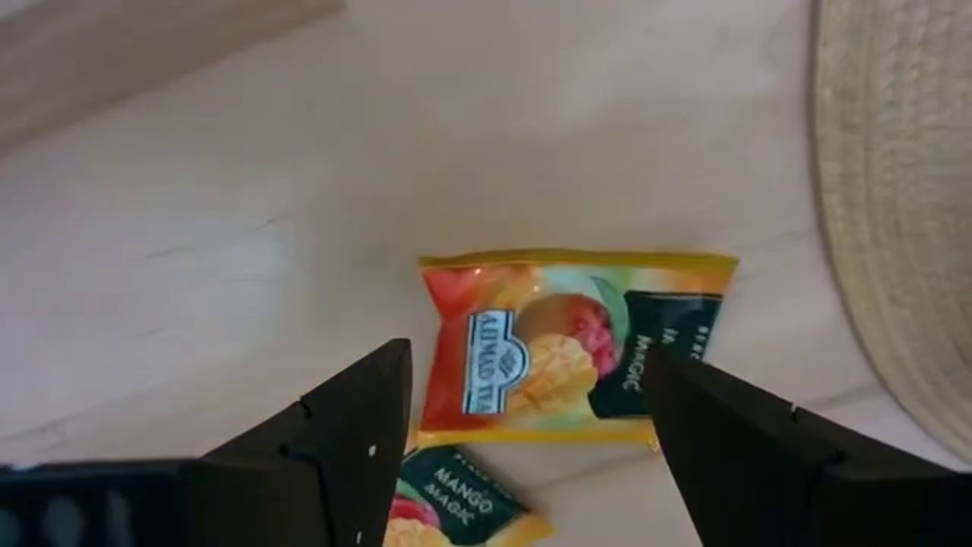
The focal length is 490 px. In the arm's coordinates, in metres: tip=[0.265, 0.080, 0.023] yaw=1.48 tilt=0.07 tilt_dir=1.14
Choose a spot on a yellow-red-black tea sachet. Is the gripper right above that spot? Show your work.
Yellow-red-black tea sachet: pixel (570, 350)
Spot straight below the gripper: (521, 314)
Offset right in the image ~ 0.014 m
Offset up in the image ~ -0.011 m
Image right, in the arm's axes = (cos(yaw), sin(yaw)) = (cos(1.48), sin(1.48)) = (0.091, 0.996)
Image up, in the arm's axes = (-sin(yaw), cos(yaw)) = (-0.996, 0.091)
Move = offset right * image right + offset up * image up = 0.014 * (0.091, 0.996) + (-0.011) * (-0.996, 0.091) = (0.012, 0.013) m
Goal = tip + move = (0.265, 0.080) + (0.012, 0.013) = (0.277, 0.093) m
Length of the move = sqrt(0.012**2 + 0.013**2) = 0.018 m
Lined up (within 0.02 m)? 0.018 < 0.02, so yes
